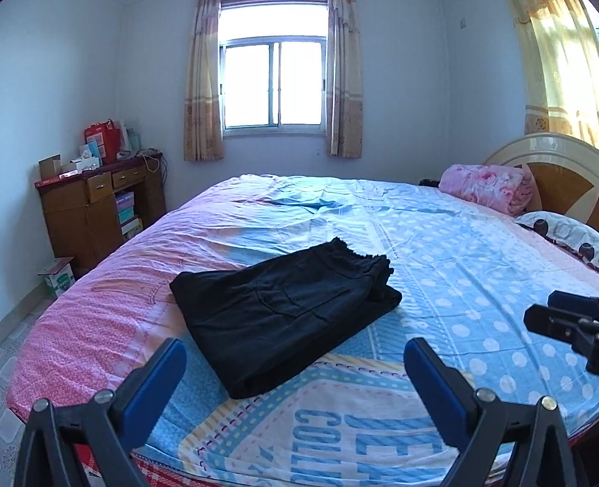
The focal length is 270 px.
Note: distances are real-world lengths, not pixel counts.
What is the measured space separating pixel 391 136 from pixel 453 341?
2329mm

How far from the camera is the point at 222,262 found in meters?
0.504

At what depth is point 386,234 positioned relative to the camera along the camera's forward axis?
693 millimetres

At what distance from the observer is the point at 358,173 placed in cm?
237.1

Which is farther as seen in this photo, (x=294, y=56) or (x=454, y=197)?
(x=294, y=56)

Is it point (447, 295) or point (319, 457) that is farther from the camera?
point (447, 295)

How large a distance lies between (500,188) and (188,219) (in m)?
1.462

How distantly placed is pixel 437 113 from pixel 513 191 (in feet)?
4.884

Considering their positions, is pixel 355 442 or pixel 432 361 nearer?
pixel 432 361

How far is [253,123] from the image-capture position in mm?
2305

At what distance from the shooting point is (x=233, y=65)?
2082mm

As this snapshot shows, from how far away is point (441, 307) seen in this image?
39.2 centimetres

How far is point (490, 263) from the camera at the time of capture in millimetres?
548

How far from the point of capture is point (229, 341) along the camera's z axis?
278 millimetres

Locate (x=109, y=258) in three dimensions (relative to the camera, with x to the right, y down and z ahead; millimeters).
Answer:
(-458, 26, 516)

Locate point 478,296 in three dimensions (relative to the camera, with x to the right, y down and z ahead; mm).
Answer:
(347, 95, 418)

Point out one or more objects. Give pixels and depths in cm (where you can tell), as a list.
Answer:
- patterned pillow (571, 238)
- wooden desk (94, 211): 135.5 cm
- rolled pink blanket (487, 187): 115.6 cm
- headboard (576, 176)
- bed (451, 296): 42.2 cm

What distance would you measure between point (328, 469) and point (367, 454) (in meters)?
0.043
